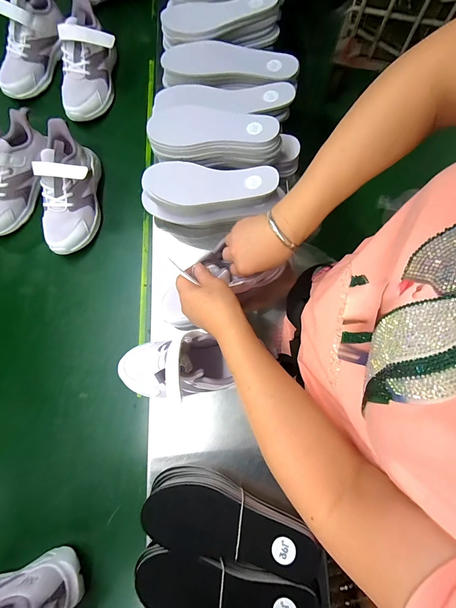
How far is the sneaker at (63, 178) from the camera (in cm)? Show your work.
Edges: (57, 118), (78, 251)
True span parallel to the image plane ≈ 22.6 cm
Span in the image = √((78 - 57)² + (251 - 118)²) = 135 px
Focal length ≈ 290 px
Distance = focal length × true span / span in the image = 290 × 22.6 / 135 = 48.5 cm
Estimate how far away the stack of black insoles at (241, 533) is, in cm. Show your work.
Edges: (144, 502), (321, 549)
True span parallel to the image plane ≈ 23.2 cm
Span in the image = √((321 - 144)² + (549 - 502)²) = 183 px
Distance = focal length × true span / span in the image = 290 × 23.2 / 183 = 36.8 cm
